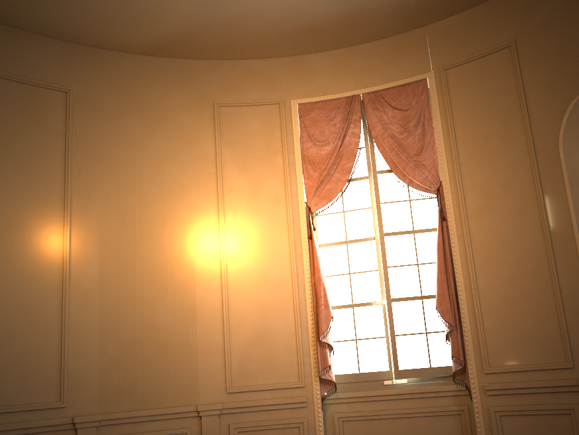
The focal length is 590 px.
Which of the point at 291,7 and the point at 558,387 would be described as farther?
the point at 291,7

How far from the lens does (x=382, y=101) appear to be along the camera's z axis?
227 inches

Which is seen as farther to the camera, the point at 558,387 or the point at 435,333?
the point at 435,333

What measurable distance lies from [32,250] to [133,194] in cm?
101

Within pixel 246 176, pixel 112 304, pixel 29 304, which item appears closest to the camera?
pixel 29 304

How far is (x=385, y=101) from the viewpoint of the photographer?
5.74m

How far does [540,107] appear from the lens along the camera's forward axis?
4907 mm

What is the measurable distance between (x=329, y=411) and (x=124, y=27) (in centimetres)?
400

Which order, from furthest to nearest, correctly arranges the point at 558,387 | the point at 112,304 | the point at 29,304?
the point at 112,304 → the point at 29,304 → the point at 558,387

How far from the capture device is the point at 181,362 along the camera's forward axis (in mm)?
5198

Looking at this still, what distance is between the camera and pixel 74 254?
5106mm

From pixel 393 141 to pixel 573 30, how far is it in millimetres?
1747

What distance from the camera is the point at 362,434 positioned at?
5.28 m

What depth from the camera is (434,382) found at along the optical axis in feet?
17.0

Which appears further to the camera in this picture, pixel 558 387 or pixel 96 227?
pixel 96 227

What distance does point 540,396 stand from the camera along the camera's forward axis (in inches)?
179

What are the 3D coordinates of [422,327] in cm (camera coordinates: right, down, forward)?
(121, 100, 527)

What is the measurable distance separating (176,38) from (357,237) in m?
2.57

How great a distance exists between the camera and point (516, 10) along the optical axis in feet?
17.0

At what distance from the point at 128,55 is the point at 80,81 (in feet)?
1.86

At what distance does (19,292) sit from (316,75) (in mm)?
3416

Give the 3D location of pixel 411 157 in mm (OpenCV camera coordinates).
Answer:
(1145, -564, 5522)

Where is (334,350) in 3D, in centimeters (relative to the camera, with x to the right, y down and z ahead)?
(43, 126, 553)
